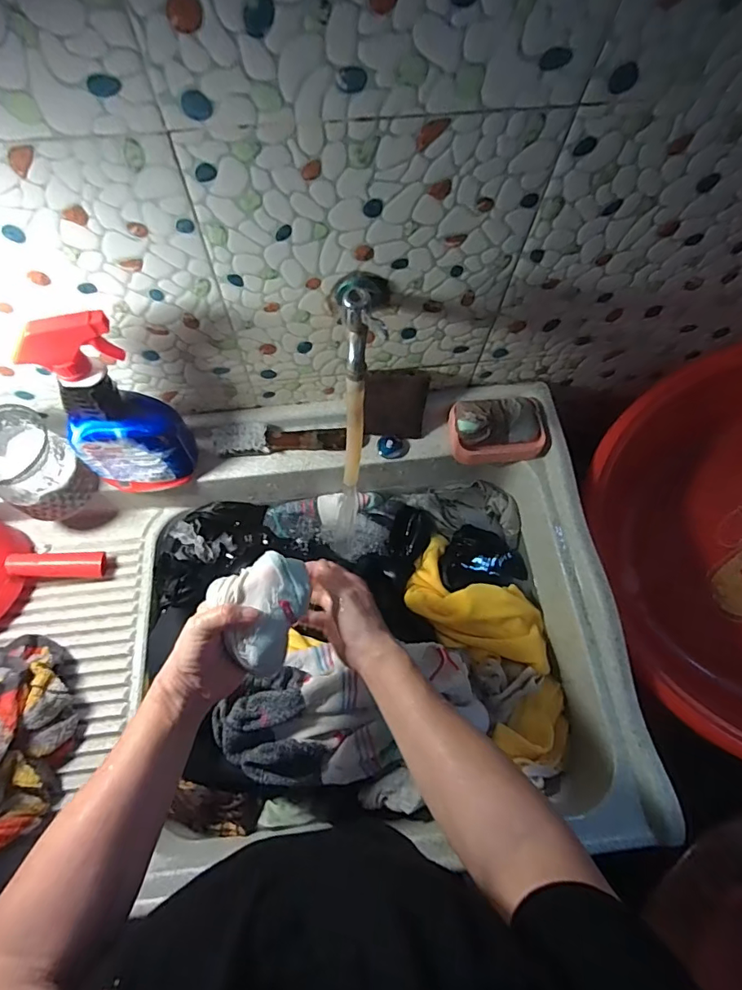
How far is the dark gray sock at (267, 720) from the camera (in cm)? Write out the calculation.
Edge pixels: (285, 665), (285, 789)
True size ≈ 14.6 cm
Size in the image = 789 − 665 = 124 px
Focal length ≈ 470 px
Distance = focal length × true size / size in the image = 470 × 14.6 / 124 = 55.3 cm
